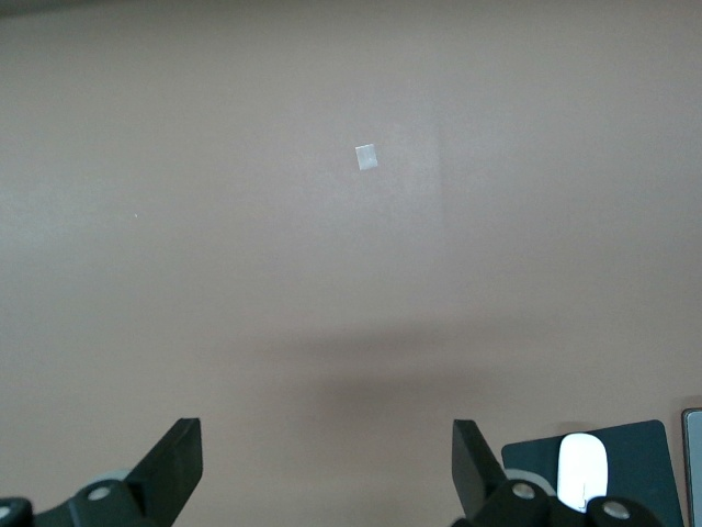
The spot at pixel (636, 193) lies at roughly 522 mm from the camera.
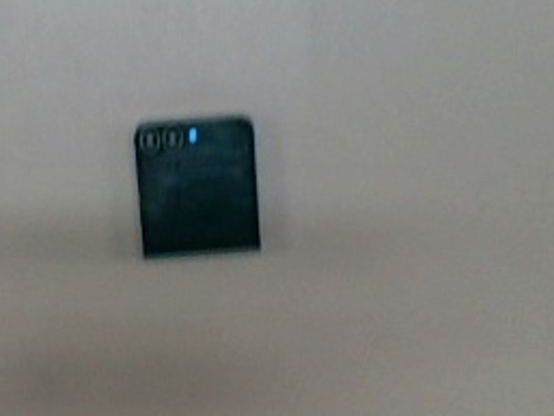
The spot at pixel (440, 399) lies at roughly 556 mm from the camera.
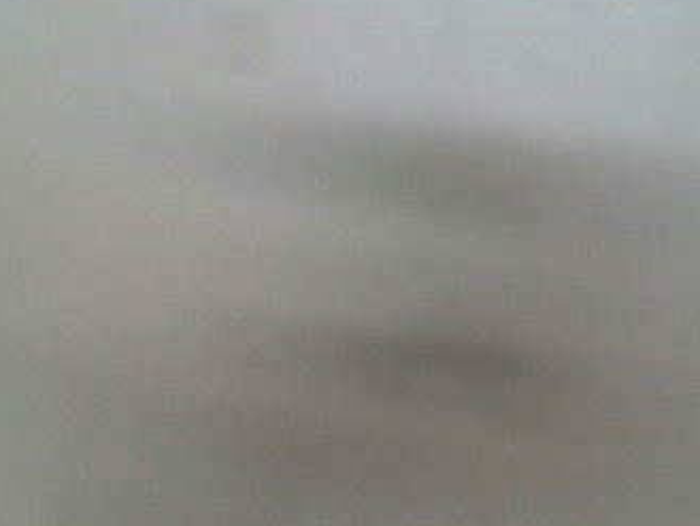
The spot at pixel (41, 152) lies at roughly 410 mm from the camera.
